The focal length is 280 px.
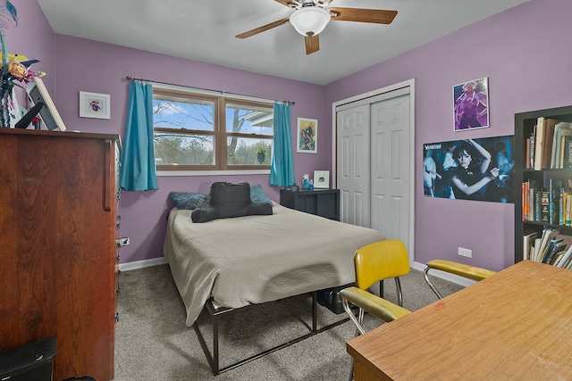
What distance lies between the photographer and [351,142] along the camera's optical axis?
4.18 m

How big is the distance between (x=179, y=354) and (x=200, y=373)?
25 centimetres

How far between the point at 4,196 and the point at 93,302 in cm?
60

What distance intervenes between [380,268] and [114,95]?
3.33 m

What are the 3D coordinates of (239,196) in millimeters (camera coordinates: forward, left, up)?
(3150, 523, -71)

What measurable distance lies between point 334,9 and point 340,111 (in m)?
2.41

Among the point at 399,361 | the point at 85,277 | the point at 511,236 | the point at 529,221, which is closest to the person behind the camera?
the point at 399,361

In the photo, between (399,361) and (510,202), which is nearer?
(399,361)

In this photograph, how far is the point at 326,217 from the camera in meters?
4.28

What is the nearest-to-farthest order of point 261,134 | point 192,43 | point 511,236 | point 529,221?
point 529,221
point 511,236
point 192,43
point 261,134

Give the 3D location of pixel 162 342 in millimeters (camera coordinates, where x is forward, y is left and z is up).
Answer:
(1887, 843, -1035)

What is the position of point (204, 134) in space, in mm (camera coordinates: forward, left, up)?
(3721, 1098, 756)

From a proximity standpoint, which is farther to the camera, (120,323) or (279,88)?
(279,88)

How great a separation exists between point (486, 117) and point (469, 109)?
183 mm

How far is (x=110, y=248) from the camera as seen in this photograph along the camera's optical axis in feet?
4.43

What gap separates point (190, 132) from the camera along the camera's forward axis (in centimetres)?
364

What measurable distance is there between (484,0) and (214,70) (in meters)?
2.96

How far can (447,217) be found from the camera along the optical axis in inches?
118

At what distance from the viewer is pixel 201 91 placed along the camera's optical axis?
3615mm

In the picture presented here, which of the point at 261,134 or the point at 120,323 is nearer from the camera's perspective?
the point at 120,323

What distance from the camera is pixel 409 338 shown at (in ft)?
2.44

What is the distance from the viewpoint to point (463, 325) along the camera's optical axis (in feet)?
2.66

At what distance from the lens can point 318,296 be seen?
2389mm
